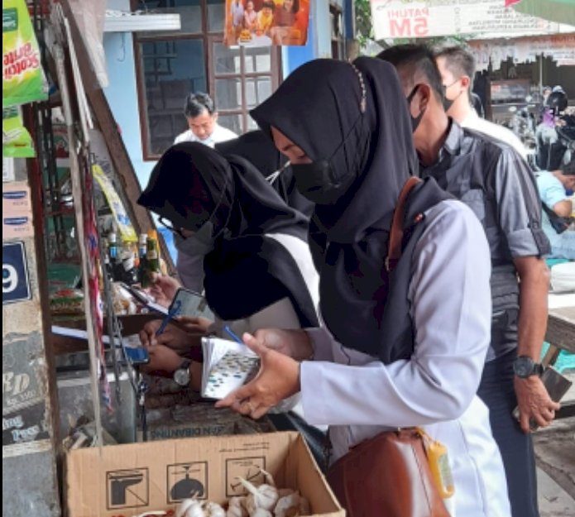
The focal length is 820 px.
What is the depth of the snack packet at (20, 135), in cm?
129.5
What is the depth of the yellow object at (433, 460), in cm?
156.7
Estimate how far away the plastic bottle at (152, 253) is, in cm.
441.8
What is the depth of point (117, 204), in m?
4.076
